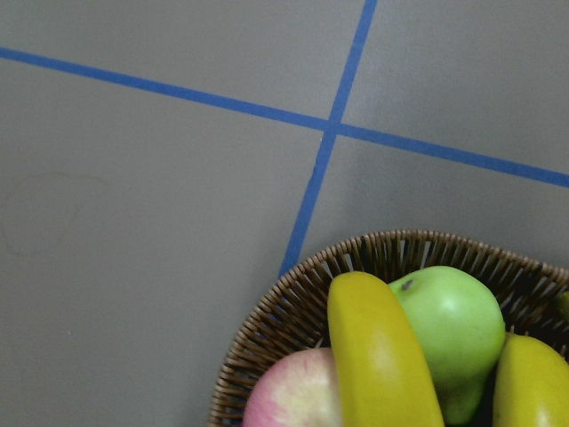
lens-to-surface at 510,249 distance: 27.7 centimetres
lens-to-surface at 251,374 distance: 23.5 centimetres
lens-to-surface at 8,198 distance: 31.2 centimetres
lens-to-surface at 549,367 distance: 16.1 centimetres
lens-to-surface at 84,175 distance: 31.3 centimetres
